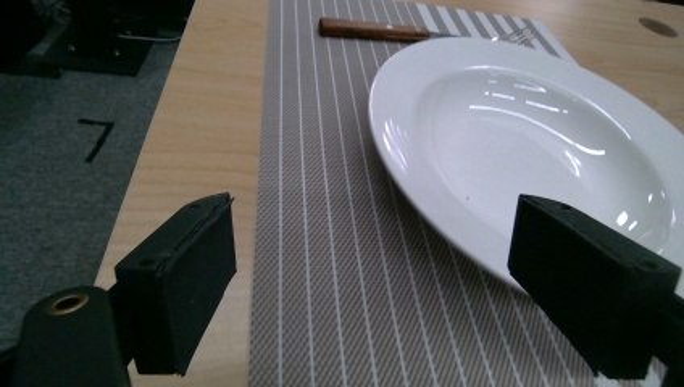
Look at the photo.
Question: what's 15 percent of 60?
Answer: it's 9

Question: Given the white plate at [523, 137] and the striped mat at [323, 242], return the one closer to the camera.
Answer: the striped mat

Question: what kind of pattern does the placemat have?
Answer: it has thin light stripes running along a grey woven-looking background.

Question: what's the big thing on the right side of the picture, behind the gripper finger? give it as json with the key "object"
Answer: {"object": "white plate"}

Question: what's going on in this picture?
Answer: a robot gripper is reaching over a wooden table set with a placemat, a shiny white dish and a wooden-handled fork.

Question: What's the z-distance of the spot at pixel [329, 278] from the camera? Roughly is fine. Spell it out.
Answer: one hundred sixty-five millimetres

